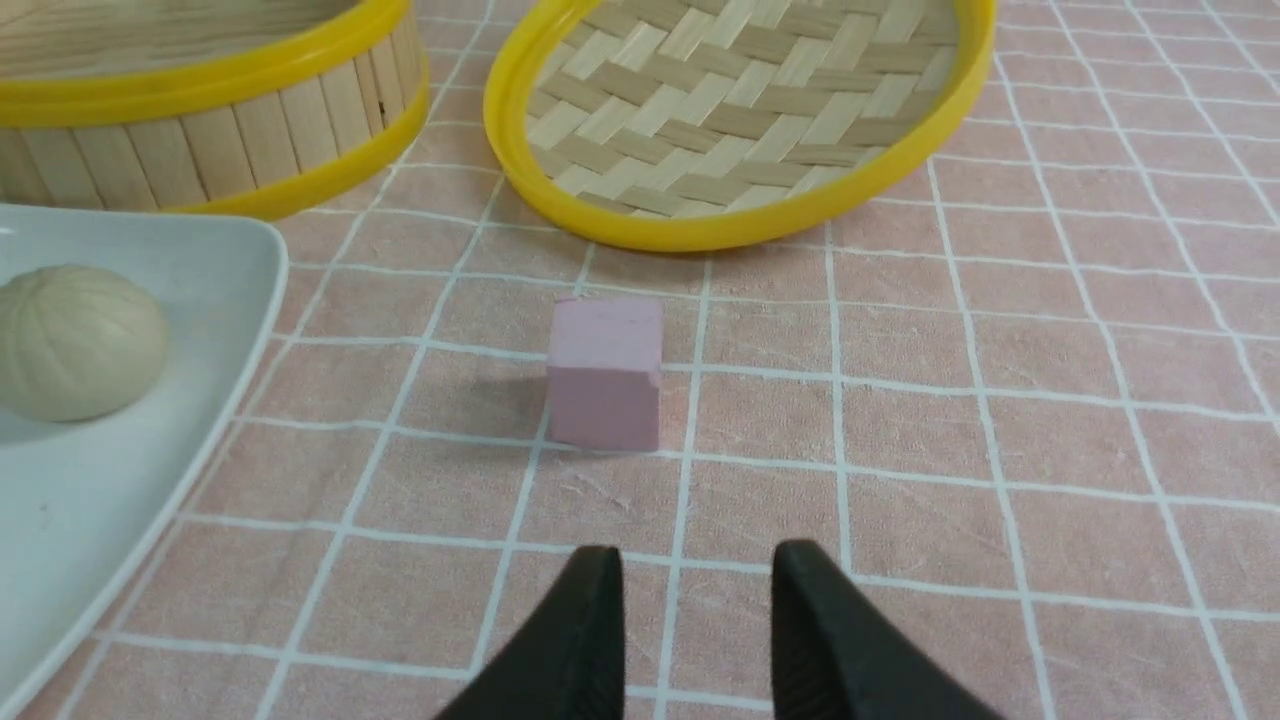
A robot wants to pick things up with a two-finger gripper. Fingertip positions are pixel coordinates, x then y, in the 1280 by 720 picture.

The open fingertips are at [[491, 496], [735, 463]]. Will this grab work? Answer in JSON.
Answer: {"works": false, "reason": "misses"}

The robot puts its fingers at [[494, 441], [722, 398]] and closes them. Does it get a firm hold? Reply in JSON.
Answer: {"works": true}

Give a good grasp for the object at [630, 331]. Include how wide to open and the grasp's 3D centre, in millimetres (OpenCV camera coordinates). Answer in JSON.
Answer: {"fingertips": [[522, 392], [692, 395]], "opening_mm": 55, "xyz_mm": [-17, 6, 295]}

